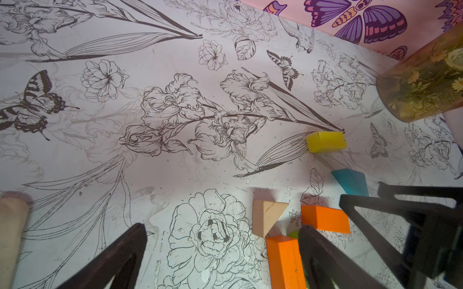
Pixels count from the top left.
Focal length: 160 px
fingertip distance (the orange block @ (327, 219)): 0.21 metres
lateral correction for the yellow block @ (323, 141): 0.17 metres to the right
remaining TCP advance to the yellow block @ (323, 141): 0.18 metres
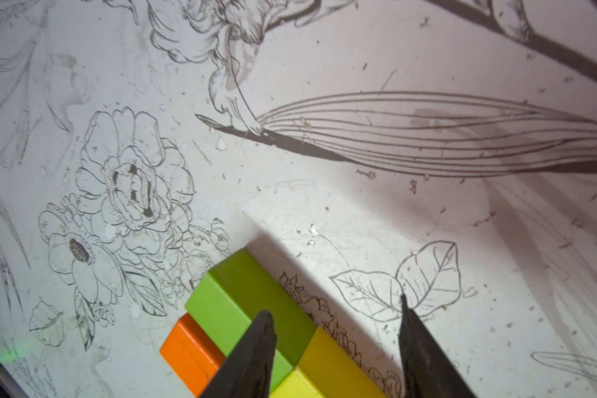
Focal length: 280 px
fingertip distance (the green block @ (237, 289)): 0.07 metres
